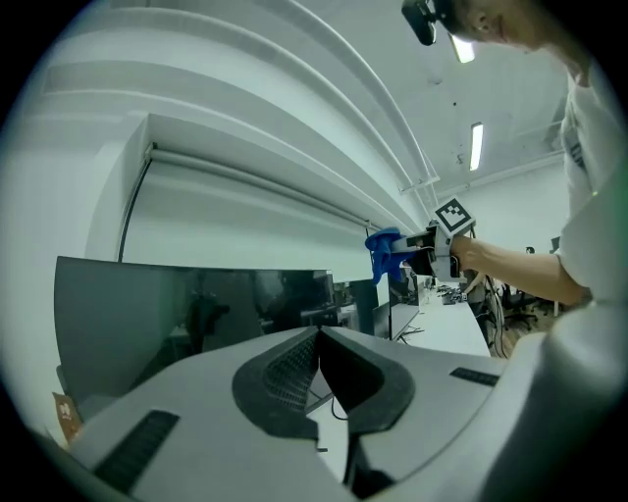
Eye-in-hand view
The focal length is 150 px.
1. What's the camera's distance to the cloth near (385, 252) in cm?
31.8 centimeters.
2. How do the spot at (269, 192) and the spot at (356, 168) compare, which is closer to the camera?
The spot at (269, 192).
3. Report the depth value at the spot at (312, 222). Report lengths in cm.
103.2 centimeters.
